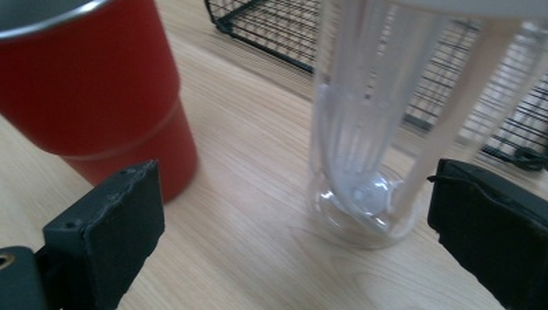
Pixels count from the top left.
What is the Euclidean distance between pixel (200, 48) and pixel (251, 176) (millimeters)? Just the number. 172
Any red cup in view? yes
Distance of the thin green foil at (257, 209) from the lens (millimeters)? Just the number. not in view
Is it more than 300 millimeters from the camera to pixel (341, 281)? no
